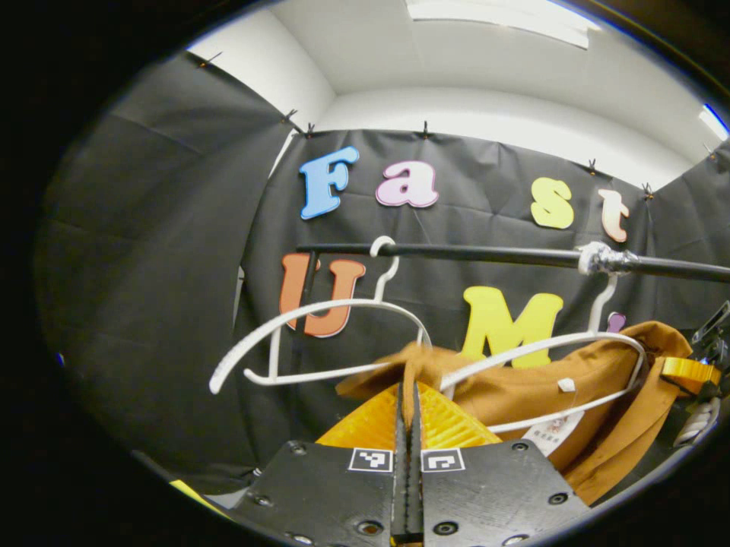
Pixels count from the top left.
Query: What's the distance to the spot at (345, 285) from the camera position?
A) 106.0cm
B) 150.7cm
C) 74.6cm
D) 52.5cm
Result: C
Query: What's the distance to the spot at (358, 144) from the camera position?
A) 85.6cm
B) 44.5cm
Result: A
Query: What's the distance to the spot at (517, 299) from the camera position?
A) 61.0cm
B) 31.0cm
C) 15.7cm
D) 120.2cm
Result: A
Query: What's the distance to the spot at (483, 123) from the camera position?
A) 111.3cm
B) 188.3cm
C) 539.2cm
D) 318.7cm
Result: A
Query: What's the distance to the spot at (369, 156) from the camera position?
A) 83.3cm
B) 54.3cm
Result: A
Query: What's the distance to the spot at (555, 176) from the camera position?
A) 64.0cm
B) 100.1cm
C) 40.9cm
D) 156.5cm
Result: A
